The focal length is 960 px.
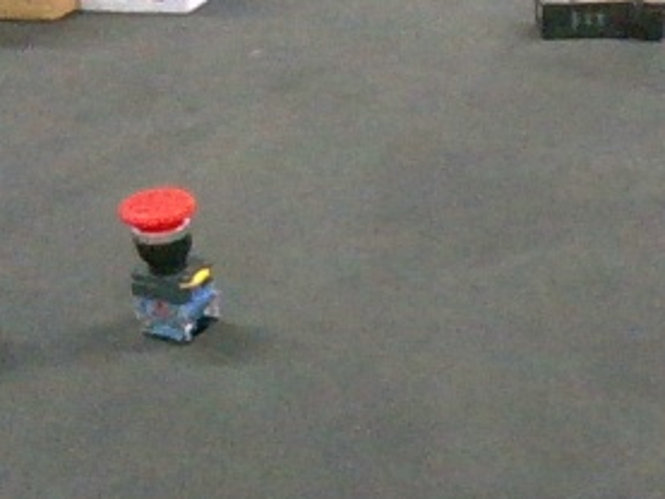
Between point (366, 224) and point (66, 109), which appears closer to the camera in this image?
point (366, 224)

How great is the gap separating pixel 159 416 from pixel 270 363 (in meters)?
0.067

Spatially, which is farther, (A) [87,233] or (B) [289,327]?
(A) [87,233]

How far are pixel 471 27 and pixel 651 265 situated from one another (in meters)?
0.613

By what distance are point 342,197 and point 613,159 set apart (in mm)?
229

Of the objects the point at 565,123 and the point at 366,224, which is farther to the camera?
the point at 565,123

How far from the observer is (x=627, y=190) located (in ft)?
2.366

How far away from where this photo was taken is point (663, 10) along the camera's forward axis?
1051 millimetres

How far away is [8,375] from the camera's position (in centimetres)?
53.9

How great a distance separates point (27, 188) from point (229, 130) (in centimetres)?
17.9

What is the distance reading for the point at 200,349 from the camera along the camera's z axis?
550mm

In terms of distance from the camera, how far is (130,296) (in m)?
0.609

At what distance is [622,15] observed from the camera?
1.065 meters

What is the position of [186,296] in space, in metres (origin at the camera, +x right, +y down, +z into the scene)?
(-0.077, 0.026, 0.542)

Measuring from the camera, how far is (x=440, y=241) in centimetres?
66.0

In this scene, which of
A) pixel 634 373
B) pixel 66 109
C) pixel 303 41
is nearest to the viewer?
pixel 634 373

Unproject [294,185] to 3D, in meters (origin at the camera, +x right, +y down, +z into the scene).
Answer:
(-0.027, -0.047, 0.760)

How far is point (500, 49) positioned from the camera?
106.8 cm

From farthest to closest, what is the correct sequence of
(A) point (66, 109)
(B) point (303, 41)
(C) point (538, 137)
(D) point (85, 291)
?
1. (B) point (303, 41)
2. (A) point (66, 109)
3. (C) point (538, 137)
4. (D) point (85, 291)

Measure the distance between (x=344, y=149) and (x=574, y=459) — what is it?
44.0 cm

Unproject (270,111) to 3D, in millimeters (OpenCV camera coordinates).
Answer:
(-54, -126, 923)

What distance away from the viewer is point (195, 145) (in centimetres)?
85.4

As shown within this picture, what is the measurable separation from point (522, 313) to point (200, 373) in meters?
0.186
